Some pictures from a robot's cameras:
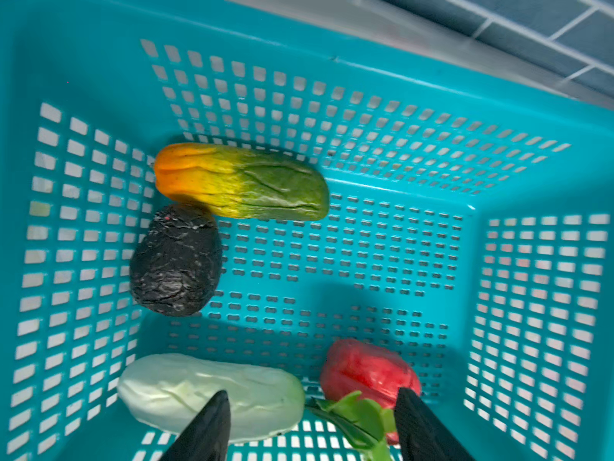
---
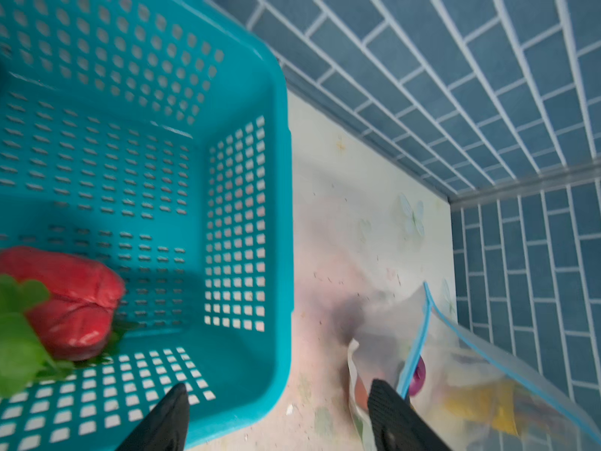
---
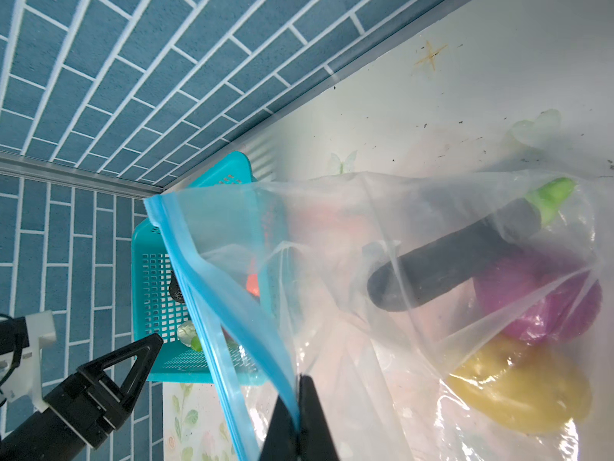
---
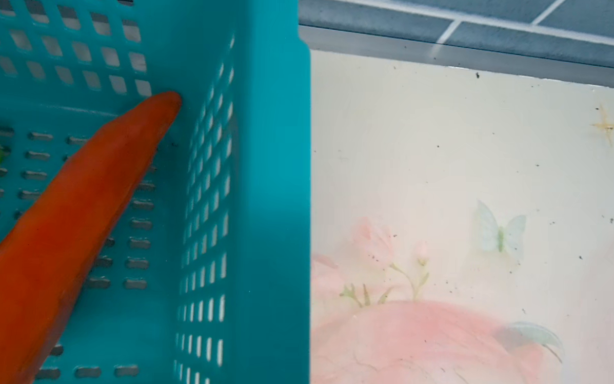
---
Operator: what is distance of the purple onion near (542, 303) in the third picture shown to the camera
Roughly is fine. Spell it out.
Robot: twenty-two centimetres
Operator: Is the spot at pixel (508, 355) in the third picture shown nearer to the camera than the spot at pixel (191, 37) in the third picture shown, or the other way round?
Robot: the spot at pixel (508, 355) in the third picture shown
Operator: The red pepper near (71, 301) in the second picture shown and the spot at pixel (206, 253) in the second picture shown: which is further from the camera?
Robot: the spot at pixel (206, 253) in the second picture shown
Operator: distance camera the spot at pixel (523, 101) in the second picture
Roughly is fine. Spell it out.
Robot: forty-five centimetres
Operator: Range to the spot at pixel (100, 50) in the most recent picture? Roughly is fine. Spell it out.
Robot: sixteen centimetres
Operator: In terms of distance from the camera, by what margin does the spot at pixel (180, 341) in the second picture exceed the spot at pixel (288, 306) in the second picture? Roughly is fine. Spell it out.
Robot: three centimetres
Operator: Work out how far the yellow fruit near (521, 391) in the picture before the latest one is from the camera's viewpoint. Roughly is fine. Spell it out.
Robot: twenty-one centimetres
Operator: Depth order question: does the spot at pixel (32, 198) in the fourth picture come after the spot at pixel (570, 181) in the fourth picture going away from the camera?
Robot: no
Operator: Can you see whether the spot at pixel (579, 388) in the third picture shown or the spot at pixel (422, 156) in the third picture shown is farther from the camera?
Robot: the spot at pixel (422, 156) in the third picture shown
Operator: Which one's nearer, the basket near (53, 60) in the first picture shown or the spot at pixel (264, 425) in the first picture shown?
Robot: the basket near (53, 60) in the first picture shown
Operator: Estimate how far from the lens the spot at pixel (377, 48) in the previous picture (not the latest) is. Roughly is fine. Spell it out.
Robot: thirty-seven centimetres
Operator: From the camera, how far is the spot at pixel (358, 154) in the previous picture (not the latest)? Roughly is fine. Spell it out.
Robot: thirty-five centimetres
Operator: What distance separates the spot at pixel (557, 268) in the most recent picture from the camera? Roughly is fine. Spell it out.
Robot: twenty-three centimetres
